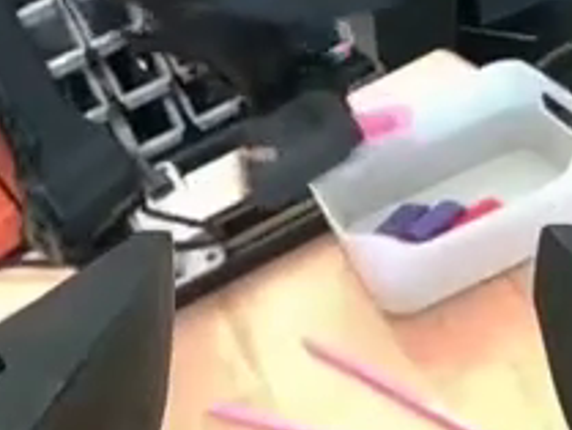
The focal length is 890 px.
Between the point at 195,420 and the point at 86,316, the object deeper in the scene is the point at 195,420.
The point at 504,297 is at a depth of 61.4 cm.
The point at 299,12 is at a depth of 34.4 cm.
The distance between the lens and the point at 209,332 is 68.5 cm.
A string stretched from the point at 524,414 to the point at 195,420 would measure 21.8 cm.
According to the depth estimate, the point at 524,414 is 53.7 cm from the camera.
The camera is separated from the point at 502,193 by 69.7 cm.
